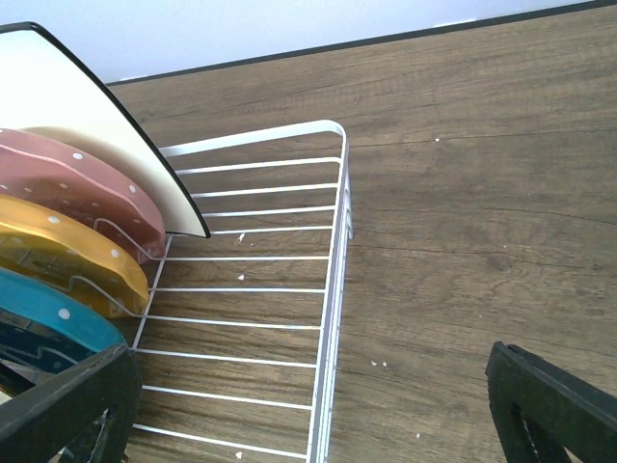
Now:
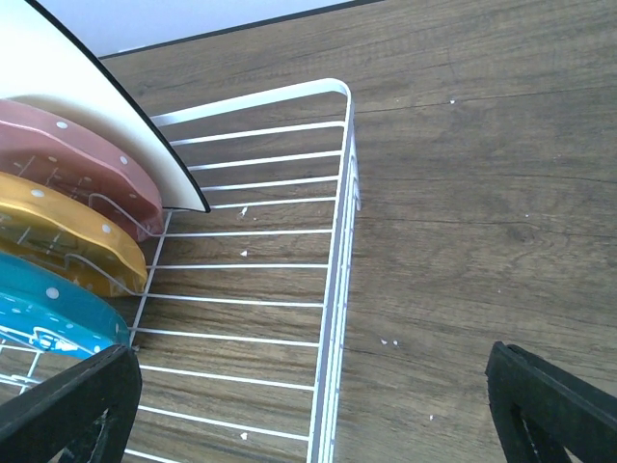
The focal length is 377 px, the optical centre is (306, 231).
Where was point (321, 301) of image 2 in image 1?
[316, 324]
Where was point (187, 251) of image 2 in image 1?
[185, 274]
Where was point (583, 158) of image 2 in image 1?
[554, 195]
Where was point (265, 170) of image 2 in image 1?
[262, 198]
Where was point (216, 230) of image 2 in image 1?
[214, 254]
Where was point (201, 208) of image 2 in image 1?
[202, 234]
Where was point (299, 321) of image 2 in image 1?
[293, 343]
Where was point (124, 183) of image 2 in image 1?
[131, 210]
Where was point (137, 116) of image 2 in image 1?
[147, 147]
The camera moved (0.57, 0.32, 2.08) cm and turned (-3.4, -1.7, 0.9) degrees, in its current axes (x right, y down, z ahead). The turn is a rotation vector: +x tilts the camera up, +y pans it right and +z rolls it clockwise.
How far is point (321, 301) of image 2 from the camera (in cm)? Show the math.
Same point in image 1: (316, 324)
Lens distortion: small
Corrected for the turn = (316, 324) rotated by (3.4, 1.7, -0.9) degrees = (328, 300)
Disparity in x = 328 - 321 = 7 px, too small to triangulate
Depth by eye ~ 30.7 cm
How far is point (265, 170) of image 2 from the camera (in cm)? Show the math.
Same point in image 1: (262, 198)
Lens distortion: small
Corrected for the turn = (262, 198) rotated by (3.4, 1.7, -0.9) degrees = (272, 176)
Disparity in x = 272 - 265 = 7 px, too small to triangulate
Depth by eye ~ 39.1 cm
